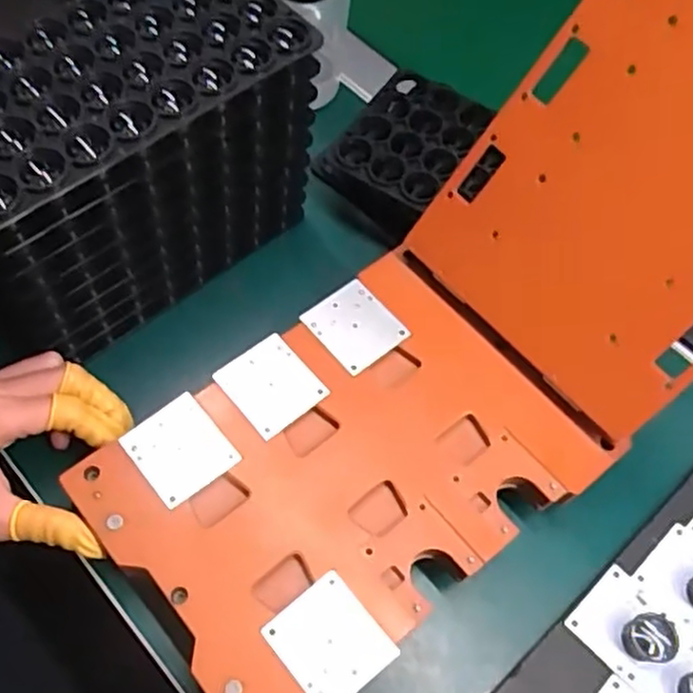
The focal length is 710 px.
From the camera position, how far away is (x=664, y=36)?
0.34 metres

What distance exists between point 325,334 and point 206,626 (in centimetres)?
16.7

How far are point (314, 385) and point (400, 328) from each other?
6.1cm

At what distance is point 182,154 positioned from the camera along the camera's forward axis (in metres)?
0.35

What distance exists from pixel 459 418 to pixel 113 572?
0.652 feet

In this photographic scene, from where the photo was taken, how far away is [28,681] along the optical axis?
0.51 metres

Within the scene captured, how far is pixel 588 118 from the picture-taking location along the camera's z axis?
362mm

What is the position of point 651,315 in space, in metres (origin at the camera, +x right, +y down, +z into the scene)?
(0.147, -0.015, 0.360)

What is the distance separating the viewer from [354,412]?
382mm

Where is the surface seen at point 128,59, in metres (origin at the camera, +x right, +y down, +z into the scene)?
(-0.105, -0.138, 0.341)

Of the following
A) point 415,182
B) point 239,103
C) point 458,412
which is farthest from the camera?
point 415,182

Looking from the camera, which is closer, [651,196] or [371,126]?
[651,196]

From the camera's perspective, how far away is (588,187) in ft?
1.21

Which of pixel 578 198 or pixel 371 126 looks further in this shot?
pixel 371 126

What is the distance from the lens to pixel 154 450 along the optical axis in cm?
35.6

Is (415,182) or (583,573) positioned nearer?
(583,573)

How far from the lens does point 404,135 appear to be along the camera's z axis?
465mm

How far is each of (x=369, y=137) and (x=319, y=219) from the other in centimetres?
6.2

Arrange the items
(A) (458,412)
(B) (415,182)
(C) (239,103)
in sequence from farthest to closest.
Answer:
(B) (415,182) > (A) (458,412) > (C) (239,103)

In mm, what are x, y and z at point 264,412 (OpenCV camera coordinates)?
(-44, 35, 372)

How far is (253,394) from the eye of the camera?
0.38m

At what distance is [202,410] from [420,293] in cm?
14.6

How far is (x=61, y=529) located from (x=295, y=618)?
123 millimetres
